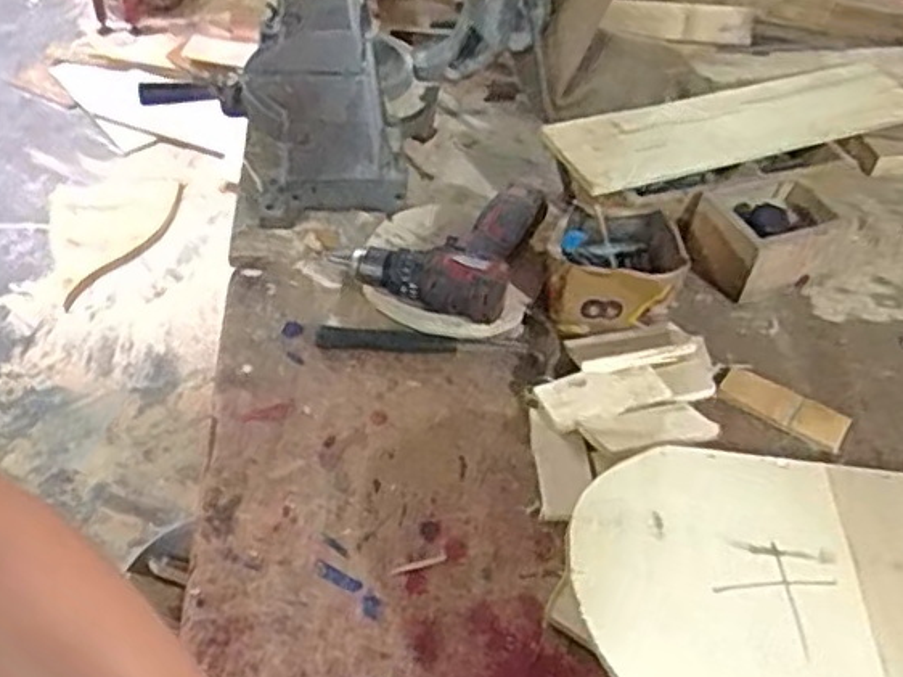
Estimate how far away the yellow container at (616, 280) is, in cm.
88.4
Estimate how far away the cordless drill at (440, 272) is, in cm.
90.7
